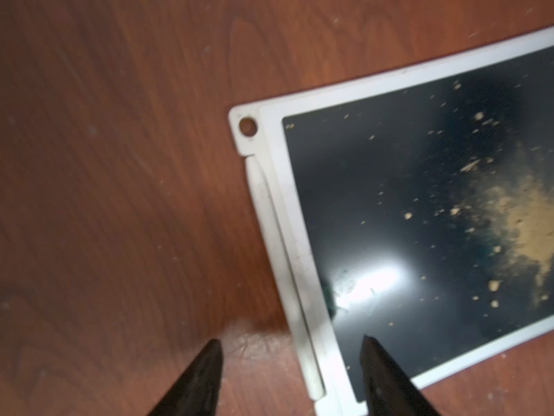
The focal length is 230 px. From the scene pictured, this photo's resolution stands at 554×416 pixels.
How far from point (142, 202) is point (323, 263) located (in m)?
0.09

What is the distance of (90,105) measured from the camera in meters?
0.11

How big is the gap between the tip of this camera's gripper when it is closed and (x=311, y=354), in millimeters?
33

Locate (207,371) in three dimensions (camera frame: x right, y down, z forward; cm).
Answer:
(-2.2, 5.0, 7.6)

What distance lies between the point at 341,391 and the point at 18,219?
0.17 metres

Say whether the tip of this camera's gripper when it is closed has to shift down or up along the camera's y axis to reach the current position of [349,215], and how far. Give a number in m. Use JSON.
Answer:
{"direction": "up", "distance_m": 0.049}

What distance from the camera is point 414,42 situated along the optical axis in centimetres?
11.1

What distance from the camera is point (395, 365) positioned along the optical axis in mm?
74

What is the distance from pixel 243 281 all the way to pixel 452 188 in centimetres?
11.6

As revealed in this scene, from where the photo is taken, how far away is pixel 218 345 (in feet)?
0.29

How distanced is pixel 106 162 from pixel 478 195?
0.598ft

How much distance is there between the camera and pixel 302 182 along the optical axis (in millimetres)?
112

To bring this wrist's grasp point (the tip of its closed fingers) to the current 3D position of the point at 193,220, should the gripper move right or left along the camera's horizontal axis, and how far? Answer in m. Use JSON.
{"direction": "left", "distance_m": 0.046}

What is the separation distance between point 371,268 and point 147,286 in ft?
0.36

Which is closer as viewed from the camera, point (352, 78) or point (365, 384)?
point (365, 384)

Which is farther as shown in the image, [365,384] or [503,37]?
[503,37]

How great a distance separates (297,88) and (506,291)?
0.15 metres

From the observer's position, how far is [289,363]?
11.9 centimetres

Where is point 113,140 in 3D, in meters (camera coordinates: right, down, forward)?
(-0.071, -0.027, 0.109)

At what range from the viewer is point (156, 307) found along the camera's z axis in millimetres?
114

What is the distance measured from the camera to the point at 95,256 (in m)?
0.11

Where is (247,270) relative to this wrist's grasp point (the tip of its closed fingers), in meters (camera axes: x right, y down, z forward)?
(-0.021, -0.024, 0.021)

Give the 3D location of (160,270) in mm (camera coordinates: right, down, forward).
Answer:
(-54, 27, 113)

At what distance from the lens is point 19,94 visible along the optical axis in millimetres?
106
